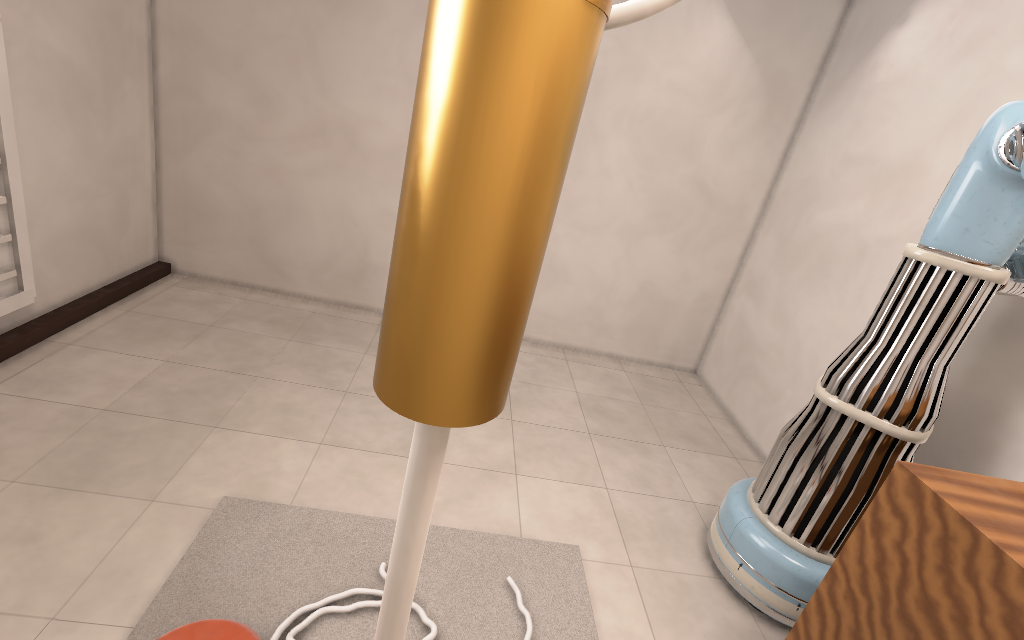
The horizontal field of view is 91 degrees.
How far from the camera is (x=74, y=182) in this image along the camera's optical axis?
2081 mm

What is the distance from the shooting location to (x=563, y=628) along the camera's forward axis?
53.38 inches

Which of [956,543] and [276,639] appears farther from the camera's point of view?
[276,639]

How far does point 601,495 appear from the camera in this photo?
6.259ft

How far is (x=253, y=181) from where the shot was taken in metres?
2.638

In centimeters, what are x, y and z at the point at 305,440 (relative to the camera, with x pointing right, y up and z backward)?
(-73.8, -43.0, -181.0)

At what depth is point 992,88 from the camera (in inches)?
65.86

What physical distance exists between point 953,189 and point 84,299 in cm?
311.7

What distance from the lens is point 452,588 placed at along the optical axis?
1390 millimetres

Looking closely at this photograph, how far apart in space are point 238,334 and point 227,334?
0.045 metres

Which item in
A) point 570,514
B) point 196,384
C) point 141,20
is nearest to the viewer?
point 570,514

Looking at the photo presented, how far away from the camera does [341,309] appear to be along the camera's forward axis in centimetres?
287.7

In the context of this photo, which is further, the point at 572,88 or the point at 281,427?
the point at 281,427

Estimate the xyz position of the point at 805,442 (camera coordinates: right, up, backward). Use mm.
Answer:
(865, -361, -1493)

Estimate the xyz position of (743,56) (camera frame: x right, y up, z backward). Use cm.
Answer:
(115.1, 131.0, -251.9)

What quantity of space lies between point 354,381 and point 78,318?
1187mm

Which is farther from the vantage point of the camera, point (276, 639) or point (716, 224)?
point (716, 224)

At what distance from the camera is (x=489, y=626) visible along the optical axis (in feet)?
4.306

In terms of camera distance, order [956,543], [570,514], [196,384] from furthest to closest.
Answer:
[196,384], [570,514], [956,543]

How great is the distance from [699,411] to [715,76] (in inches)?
68.09

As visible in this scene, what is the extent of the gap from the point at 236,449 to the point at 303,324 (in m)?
1.015

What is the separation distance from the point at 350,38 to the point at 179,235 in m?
1.387

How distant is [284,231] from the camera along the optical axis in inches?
108.06
